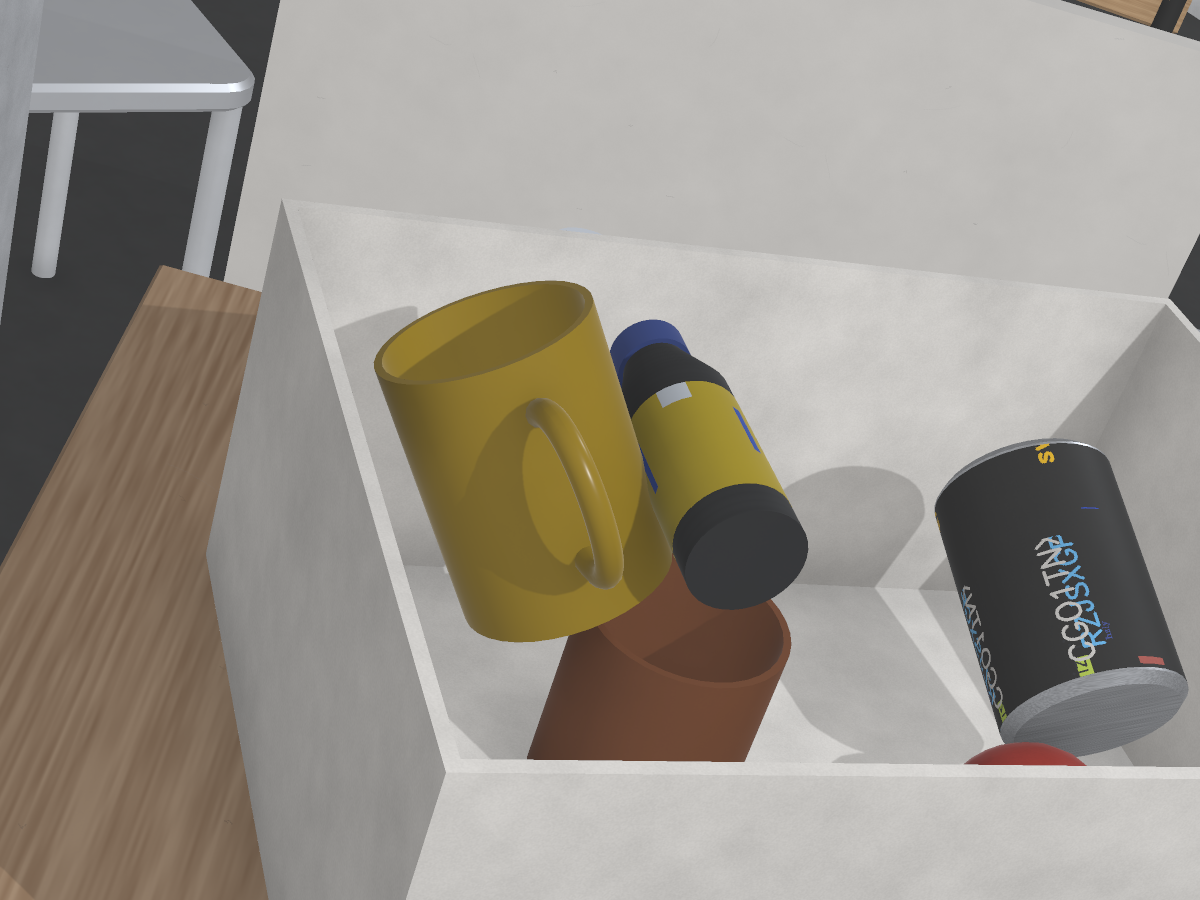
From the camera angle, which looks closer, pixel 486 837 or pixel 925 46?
pixel 486 837

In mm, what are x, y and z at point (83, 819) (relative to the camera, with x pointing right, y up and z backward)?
(-180, -129, -716)

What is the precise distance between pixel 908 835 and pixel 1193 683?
0.314 m

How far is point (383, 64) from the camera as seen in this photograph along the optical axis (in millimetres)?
1350

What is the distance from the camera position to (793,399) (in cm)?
88.1

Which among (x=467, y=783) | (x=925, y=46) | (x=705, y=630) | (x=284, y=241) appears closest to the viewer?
(x=467, y=783)

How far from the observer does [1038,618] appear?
0.783 meters

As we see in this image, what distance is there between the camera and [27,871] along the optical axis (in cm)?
69.0

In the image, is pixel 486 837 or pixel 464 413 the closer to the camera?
pixel 486 837

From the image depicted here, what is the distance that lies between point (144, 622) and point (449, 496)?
0.554 ft

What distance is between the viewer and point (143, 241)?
2.594 m

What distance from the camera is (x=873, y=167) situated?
53.84 inches

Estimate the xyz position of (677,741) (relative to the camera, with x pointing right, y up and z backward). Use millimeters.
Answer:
(28, -105, -739)

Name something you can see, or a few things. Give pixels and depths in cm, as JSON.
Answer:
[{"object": "can", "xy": [1059, 598], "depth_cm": 78.3}, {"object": "bottle", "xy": [706, 473], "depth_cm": 71.1}]

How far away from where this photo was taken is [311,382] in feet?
2.299

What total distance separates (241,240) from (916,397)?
0.666 metres

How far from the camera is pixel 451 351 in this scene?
29.79 inches

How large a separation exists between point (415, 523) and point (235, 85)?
120.6cm
